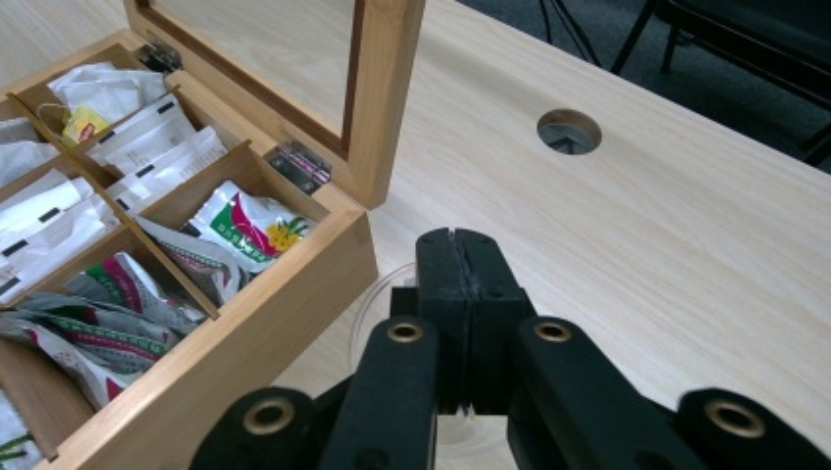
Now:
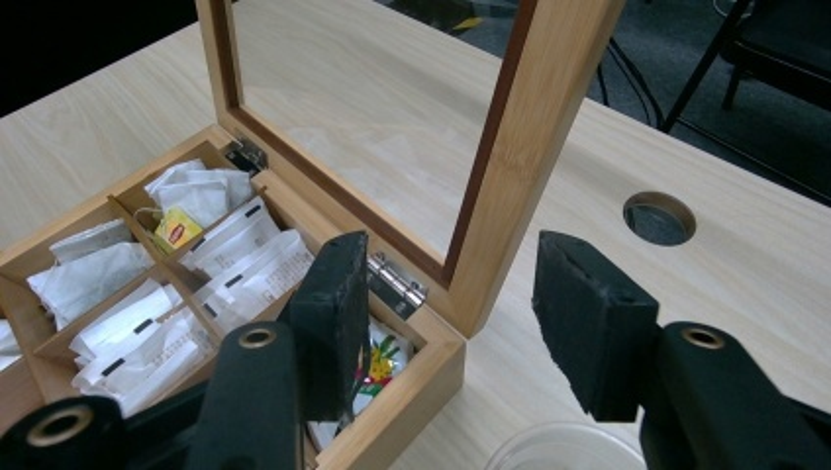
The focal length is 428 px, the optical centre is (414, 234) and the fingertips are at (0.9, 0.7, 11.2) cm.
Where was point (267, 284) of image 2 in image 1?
[181, 177]
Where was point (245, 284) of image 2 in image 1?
[158, 175]
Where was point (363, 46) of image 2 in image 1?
out of view
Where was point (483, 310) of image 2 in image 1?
[380, 179]
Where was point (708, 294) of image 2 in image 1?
[607, 194]
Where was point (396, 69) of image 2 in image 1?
out of view
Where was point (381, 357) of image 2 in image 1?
[289, 233]
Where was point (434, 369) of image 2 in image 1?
[335, 233]
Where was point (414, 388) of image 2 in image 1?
[315, 250]
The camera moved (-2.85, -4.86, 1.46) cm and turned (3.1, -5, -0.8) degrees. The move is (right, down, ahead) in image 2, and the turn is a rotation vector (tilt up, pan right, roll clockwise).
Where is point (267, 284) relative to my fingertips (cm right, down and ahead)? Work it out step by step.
Same point in image 1: (181, 177)
Lens distortion: small
With the camera's turn undone = (181, 177) rotated by (-3.1, 5, 0.8) degrees = (229, 199)
Disparity in y = 199 − 284 = -85 px
Pixels from centre = 199 − 234 = -35 px
Depth = (focal length × move down − pixels from centre × move ahead) / disparity = (428 × (-4.86) − (-35) × 1.46) / (-85) = (-2080.08 − (-51.1)) / (-85) = -2028.98 / (-85) = 23.9 cm
Right of the camera = (x − centre x) × depth / focal length = (267 − 414) × 23.9 / 428 = -8.2 cm
Down from the camera = (y − centre y) × depth / focal length = (284 − 234) × 23.9 / 428 = 2.8 cm
Offset = (right, down, depth) − fingertips = (-8.2, 2.8, 23.9) − (0.9, 0.7, 11.2) = (-9.1, 2.1, 12.7) cm
Between the fingers? no
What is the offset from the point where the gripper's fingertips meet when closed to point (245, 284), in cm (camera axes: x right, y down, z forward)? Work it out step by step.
Same point in image 1: (158, 175)
Lens distortion: small
With the camera's turn undone = (158, 175) rotated by (-3.1, 5, 0.8) degrees = (208, 197)
Disparity in y = 197 − 284 = -87 px
Pixels from centre = 197 − 234 = -37 px
Depth = (focal length × move down − pixels from centre × move ahead) / disparity = (428 × (-4.86) − (-37) × 1.46) / (-87) = (-2080.08 − (-54.02)) / (-87) = -2026.06 / (-87) = 23.3 cm
Right of the camera = (x − centre x) × depth / focal length = (245 − 414) × 23.3 / 428 = -9.2 cm
Down from the camera = (y − centre y) × depth / focal length = (284 − 234) × 23.3 / 428 = 2.7 cm
Offset = (right, down, depth) − fingertips = (-9.2, 2.7, 23.3) − (0.9, 0.7, 11.2) = (-10.1, 2.0, 12.1) cm
Between the fingers? no
